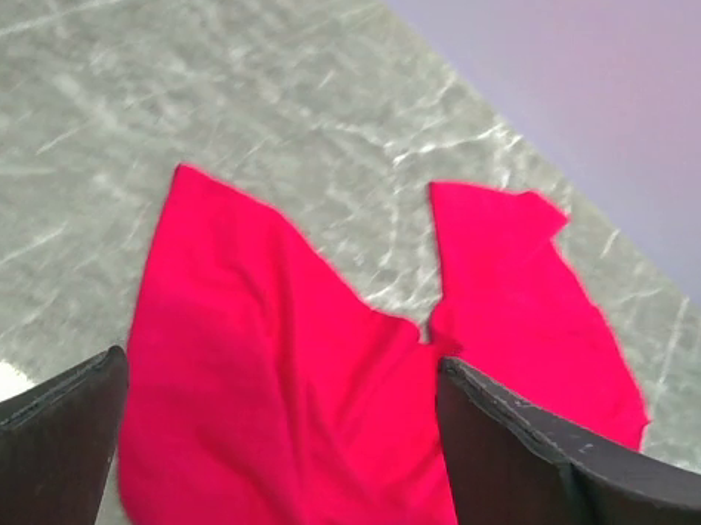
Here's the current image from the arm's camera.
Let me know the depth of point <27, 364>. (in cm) 31 centimeters.
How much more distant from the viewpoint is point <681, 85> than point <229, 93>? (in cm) 12 centimeters.
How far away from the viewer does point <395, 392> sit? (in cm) 45 centimeters.
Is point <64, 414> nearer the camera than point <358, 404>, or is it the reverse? Point <64, 414>.
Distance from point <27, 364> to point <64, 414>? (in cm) 24 centimeters.
